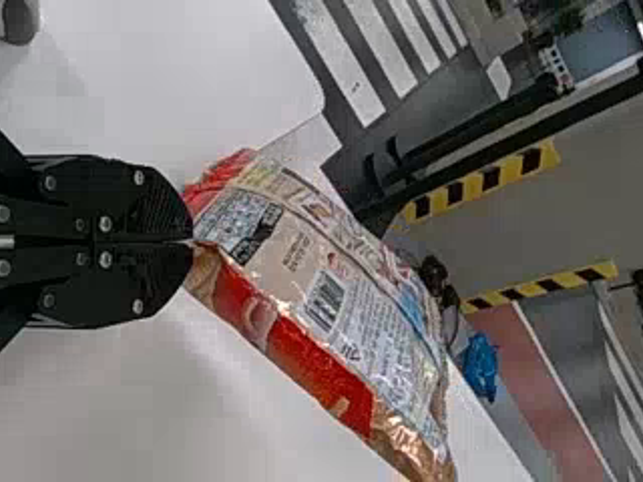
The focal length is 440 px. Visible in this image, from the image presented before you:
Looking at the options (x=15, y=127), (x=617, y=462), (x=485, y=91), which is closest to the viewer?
(x=15, y=127)

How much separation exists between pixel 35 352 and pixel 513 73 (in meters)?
9.06

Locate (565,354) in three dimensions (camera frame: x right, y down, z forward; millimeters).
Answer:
(2211, 1029, 3896)

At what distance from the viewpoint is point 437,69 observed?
3916mm

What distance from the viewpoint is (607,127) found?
1756mm

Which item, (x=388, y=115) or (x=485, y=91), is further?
(x=485, y=91)

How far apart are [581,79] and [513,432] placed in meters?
12.25

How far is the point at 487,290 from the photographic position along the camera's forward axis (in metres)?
2.30

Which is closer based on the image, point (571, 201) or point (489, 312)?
point (571, 201)

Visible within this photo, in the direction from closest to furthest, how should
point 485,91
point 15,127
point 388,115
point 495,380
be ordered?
point 15,127
point 495,380
point 388,115
point 485,91

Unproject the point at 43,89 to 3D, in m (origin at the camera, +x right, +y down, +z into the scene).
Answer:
(-0.171, -0.093, 0.268)

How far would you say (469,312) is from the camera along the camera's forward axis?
7.951 feet

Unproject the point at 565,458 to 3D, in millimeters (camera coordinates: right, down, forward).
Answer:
(1713, 1532, 3015)

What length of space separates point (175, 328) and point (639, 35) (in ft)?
46.33

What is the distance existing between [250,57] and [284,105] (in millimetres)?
58

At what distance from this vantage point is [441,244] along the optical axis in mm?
2305

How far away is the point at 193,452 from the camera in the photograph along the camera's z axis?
0.30 metres

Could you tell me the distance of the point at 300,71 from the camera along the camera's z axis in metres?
0.51

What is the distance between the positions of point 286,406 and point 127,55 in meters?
0.30

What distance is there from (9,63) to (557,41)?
1401.8 centimetres

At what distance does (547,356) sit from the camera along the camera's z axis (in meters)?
3.41

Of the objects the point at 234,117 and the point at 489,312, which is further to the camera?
the point at 489,312

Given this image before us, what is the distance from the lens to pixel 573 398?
11.944 feet
